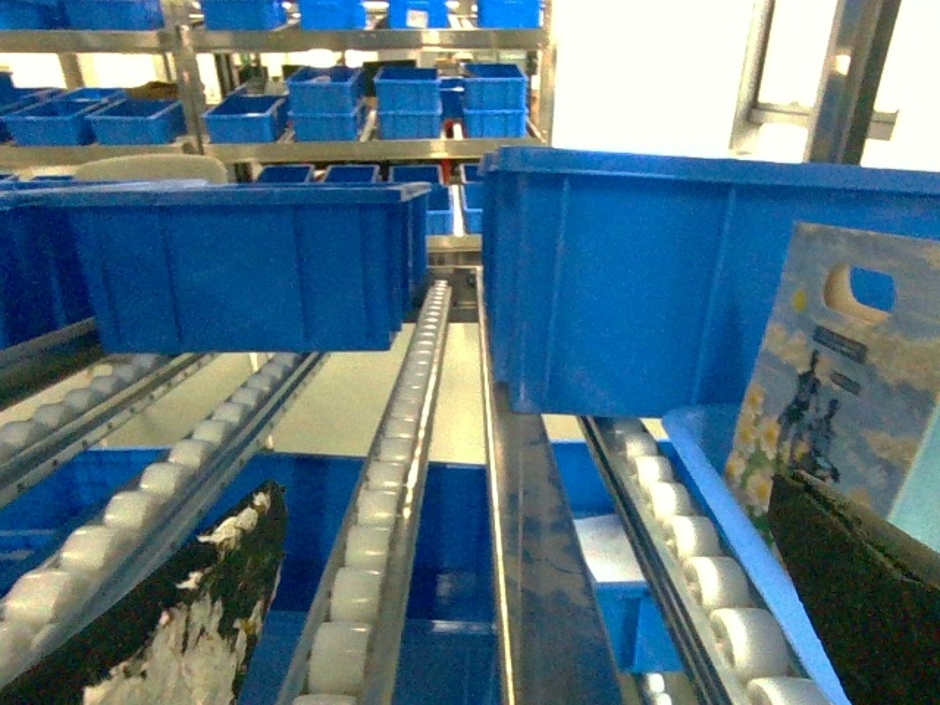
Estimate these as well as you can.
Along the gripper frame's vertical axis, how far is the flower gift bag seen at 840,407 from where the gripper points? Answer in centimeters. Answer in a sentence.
The TCP, moving up or down in the tool frame to center on the flower gift bag seen at 840,407, needs to go 7.2 centimeters down.

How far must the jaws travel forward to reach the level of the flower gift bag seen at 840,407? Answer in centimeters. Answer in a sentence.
Along where the gripper points, the separation between its tips and the flower gift bag seen at 840,407 is 13.1 centimeters.

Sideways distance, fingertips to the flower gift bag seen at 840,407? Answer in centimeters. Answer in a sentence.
Seen from the wrist camera, the flower gift bag seen at 840,407 is offset from the fingertips by 14.3 centimeters right.

